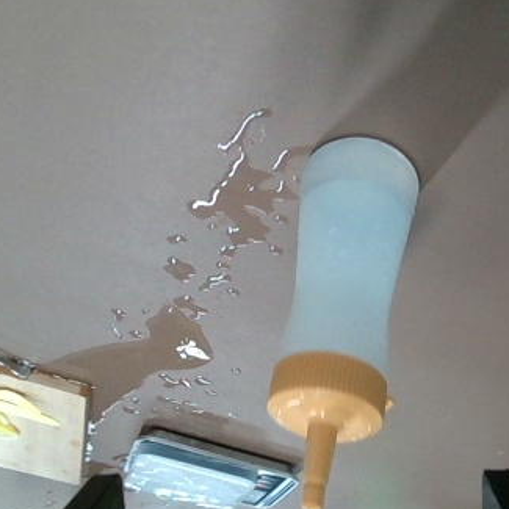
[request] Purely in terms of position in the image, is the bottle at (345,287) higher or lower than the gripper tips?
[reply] In the image, the bottle at (345,287) appears higher than the gripper tips.
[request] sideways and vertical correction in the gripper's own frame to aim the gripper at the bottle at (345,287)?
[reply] The gripper should go 1.2 cm right and 3.0 cm up.
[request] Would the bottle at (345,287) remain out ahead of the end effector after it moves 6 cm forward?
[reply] Yep.
